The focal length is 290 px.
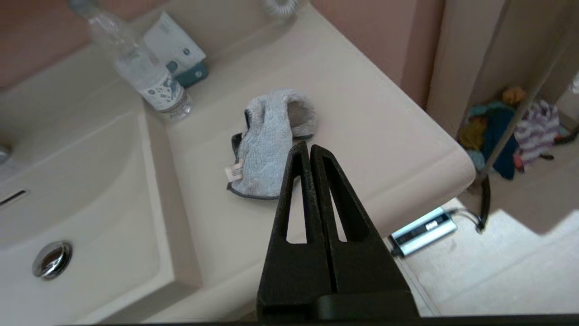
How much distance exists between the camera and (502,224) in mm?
978

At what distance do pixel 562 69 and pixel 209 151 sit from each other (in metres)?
1.244

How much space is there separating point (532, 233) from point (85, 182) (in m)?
1.265

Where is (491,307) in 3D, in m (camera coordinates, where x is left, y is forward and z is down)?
(-0.618, 0.884, 0.442)

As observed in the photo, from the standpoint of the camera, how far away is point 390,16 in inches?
30.28

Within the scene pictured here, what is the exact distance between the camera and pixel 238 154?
40.6 cm

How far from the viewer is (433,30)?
0.881 m

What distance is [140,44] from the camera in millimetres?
438

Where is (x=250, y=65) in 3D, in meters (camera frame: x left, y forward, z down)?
(0.079, 0.574, -0.192)

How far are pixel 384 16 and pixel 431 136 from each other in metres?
0.519

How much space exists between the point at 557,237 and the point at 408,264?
0.469m

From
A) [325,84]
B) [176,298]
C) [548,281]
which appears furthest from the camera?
[548,281]

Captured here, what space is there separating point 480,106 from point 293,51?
89.6cm

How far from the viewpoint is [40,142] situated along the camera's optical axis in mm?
547

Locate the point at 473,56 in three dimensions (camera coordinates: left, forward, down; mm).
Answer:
(-515, 815, -301)

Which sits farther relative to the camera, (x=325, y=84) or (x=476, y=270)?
(x=476, y=270)

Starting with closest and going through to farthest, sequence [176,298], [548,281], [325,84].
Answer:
[176,298], [325,84], [548,281]

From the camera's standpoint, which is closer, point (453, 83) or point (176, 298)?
point (176, 298)

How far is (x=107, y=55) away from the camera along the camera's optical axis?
0.427 m

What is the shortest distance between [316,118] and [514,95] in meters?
1.048

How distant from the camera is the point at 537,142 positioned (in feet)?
3.359

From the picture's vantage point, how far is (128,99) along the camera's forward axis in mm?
541

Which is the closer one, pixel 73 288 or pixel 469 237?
pixel 73 288
